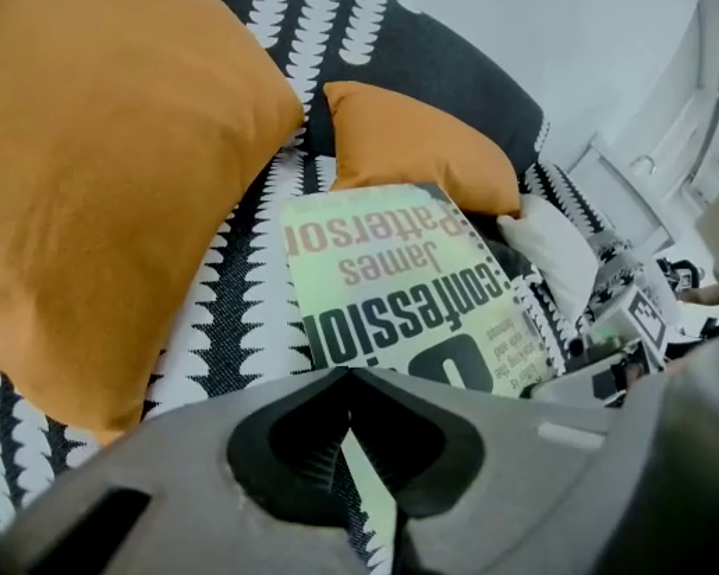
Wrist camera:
distance from camera to point <520, 277> ... 27 centimetres
nearest to cam (point <194, 339>|point <347, 134>) ... point <194, 339>
distance to point <375, 170> minus distance to point <282, 332> ... 7 centimetres
direct distance point <282, 332>–point <520, 277> ... 33 centimetres
